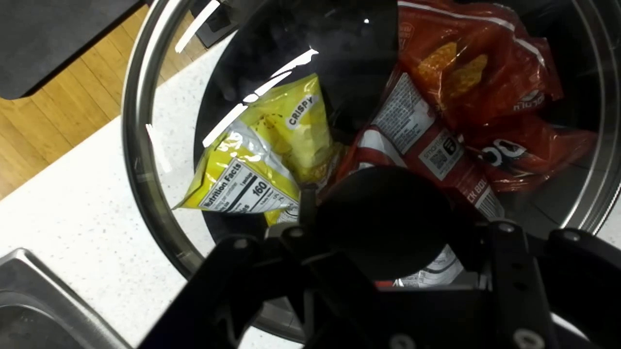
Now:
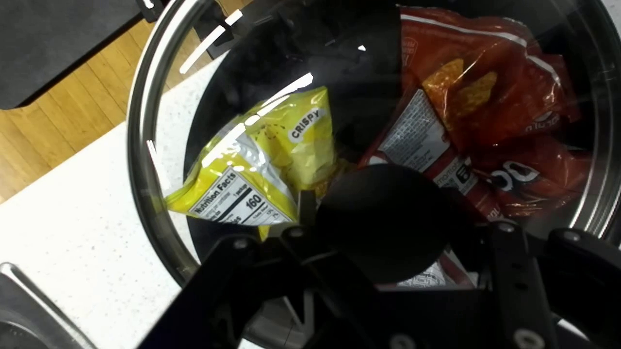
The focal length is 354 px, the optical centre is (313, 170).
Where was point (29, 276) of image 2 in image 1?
[43, 260]
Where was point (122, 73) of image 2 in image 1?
[113, 63]
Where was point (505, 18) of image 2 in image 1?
[495, 4]
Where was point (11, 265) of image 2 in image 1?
[25, 251]
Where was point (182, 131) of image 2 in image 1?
[188, 115]
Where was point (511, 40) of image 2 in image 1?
[500, 24]
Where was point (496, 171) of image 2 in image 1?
[486, 147]
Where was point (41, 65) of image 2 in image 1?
[45, 55]
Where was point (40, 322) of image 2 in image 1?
[54, 304]
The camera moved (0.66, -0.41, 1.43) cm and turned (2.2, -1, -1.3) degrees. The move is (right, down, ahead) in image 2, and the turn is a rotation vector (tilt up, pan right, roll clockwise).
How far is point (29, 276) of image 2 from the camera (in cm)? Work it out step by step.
Match in image 1: (43, 260)
Lens distortion: small
With the camera's turn undone = (43, 260) rotated by (-2.2, 1, 1.3) degrees = (48, 267)
Parallax in x = 48 - 29 = 19 px
Pixels from centre = 48 - 313 = -265 px
Depth = (focal length * move right - pixels from centre * move ahead) / parallax = (354 * 0.66 - (-265) * 1.43) / 19 = (233.64 - (-378.95)) / 19 = 612.59 / 19 = 32.2 cm
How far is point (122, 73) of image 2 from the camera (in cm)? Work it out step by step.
Match in image 1: (113, 63)
Lens distortion: small
With the camera's turn undone = (113, 63) rotated by (-2.2, 1, 1.3) degrees = (125, 74)
Parallax in x = 125 - 122 = 3 px, too small to triangulate
Estimated depth: about 112.5 cm
